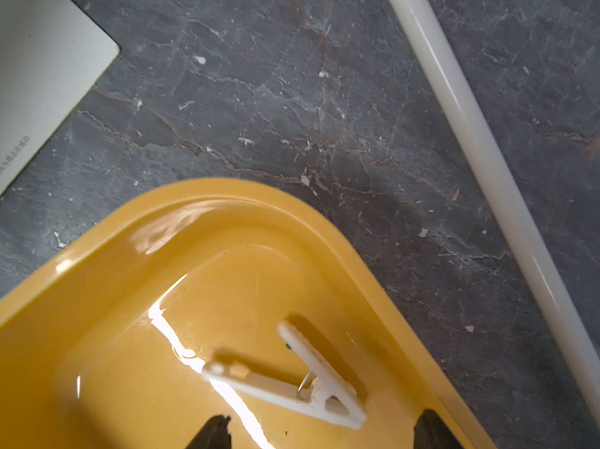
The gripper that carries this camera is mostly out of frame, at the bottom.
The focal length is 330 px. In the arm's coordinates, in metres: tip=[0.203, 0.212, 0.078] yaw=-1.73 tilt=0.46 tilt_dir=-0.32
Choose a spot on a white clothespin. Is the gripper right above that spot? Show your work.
White clothespin: pixel (326, 401)
Where the gripper would land: (309, 368)
Offset right in the image: about 0.009 m
Offset up in the image: about -0.016 m
Image right, in the arm's axes = (cos(yaw), sin(yaw)) = (cos(-1.73), sin(-1.73)) = (-0.159, -0.987)
Image up, in the arm's axes = (-sin(yaw), cos(yaw)) = (0.987, -0.159)
Move = offset right * image right + offset up * image up = 0.009 * (-0.159, -0.987) + (-0.016) * (0.987, -0.159) = (-0.017, -0.006) m
New position = tip + move = (0.203, 0.212) + (-0.017, -0.006) = (0.186, 0.206) m
Length of the move = sqrt((-0.017)^2 + (-0.006)^2) = 0.018 m
Lined up (within 0.02 m)? 0.018 < 0.02, so yes
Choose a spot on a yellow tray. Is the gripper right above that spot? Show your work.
Yellow tray: pixel (26, 440)
Where the gripper would land: (309, 368)
Offset right in the image: about -0.113 m
Offset up in the image: about -0.018 m
Image right, in the arm's axes = (cos(yaw), sin(yaw)) = (cos(-1.73), sin(-1.73)) = (-0.159, -0.987)
Image up, in the arm's axes = (-sin(yaw), cos(yaw)) = (0.987, -0.159)
Move = offset right * image right + offset up * image up = -0.113 * (-0.159, -0.987) + (-0.018) * (0.987, -0.159) = (0.000, 0.114) m
New position = tip + move = (0.203, 0.212) + (0.000, 0.114) = (0.203, 0.326) m
Length of the move = sqrt(0.000^2 + 0.114^2) = 0.114 m
Lined up (within 0.02 m)? 0.114 >= 0.02, so no
